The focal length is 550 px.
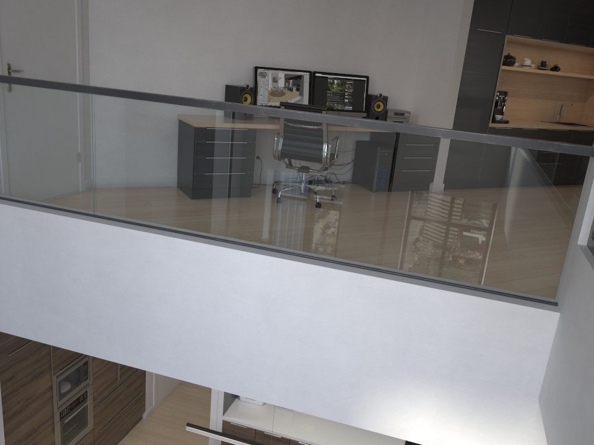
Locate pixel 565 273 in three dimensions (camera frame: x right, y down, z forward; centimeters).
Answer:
(148, 28, 300)

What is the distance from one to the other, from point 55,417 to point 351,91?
183 inches

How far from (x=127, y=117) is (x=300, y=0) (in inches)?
118

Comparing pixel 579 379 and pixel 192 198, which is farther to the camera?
pixel 192 198

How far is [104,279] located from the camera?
3.85 metres

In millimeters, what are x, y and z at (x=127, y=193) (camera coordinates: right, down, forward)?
(-1158, -195, 3732)

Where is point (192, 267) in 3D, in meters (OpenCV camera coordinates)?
(-0.68, 0.29, 3.60)

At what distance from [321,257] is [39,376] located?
10.8 feet

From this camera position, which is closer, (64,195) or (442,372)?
(442,372)

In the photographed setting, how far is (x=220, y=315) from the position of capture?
363cm

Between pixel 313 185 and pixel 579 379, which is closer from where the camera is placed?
pixel 579 379

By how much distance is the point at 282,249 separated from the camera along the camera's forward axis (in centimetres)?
349

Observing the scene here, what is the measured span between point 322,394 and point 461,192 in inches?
61.9

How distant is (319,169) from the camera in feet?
10.8

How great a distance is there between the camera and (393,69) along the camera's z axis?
21.6 ft

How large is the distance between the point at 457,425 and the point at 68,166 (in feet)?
10.1

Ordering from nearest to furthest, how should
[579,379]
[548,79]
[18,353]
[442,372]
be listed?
[579,379], [442,372], [18,353], [548,79]

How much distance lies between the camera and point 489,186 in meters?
3.01

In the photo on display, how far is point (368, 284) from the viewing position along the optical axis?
3260 mm

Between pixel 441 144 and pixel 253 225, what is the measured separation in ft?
4.16

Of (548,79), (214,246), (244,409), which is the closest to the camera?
(214,246)

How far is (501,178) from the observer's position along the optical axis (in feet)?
9.78

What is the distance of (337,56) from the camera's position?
619cm
